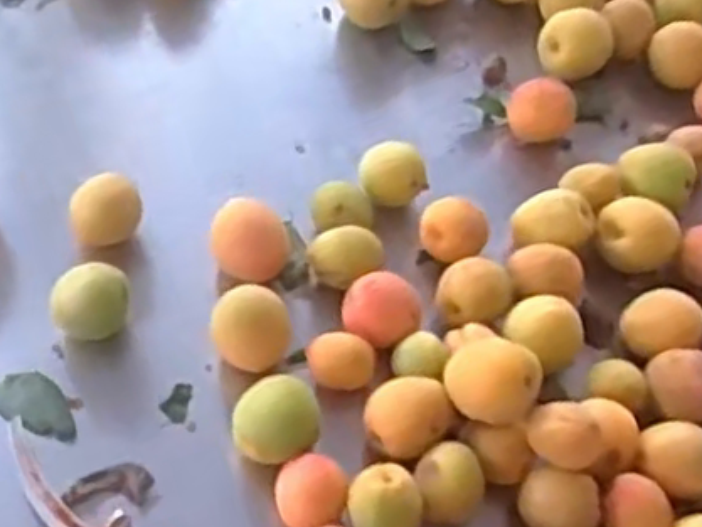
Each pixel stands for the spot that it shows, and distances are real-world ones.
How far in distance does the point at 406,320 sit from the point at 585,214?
0.384 feet

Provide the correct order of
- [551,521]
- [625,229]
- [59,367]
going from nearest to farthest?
[551,521], [59,367], [625,229]

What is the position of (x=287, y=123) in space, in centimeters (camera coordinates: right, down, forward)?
(-3.9, -8.1, 59.2)

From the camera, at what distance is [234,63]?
0.623 meters

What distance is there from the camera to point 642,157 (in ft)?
1.856

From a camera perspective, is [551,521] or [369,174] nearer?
[551,521]

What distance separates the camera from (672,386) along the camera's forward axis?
49.4cm

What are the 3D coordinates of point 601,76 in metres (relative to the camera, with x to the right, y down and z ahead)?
(0.155, -0.116, 0.658)

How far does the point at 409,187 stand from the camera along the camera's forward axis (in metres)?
0.549

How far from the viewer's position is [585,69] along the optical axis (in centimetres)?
62.2

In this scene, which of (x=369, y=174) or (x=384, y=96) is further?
(x=384, y=96)

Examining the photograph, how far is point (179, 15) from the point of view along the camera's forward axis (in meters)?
0.664

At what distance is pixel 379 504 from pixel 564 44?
321 mm

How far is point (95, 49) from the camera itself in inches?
25.09

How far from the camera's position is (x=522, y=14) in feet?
2.212

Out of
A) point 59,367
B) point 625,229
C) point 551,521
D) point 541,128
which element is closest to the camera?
point 551,521

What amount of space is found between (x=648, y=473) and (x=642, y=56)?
29.4cm

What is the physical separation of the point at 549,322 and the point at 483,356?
60 mm

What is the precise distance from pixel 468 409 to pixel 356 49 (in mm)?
284

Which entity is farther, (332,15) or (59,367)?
(332,15)

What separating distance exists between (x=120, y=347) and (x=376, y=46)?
0.268m

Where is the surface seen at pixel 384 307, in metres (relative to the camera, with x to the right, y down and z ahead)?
(0.015, 0.022, 0.492)

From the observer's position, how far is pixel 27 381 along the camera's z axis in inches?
18.16
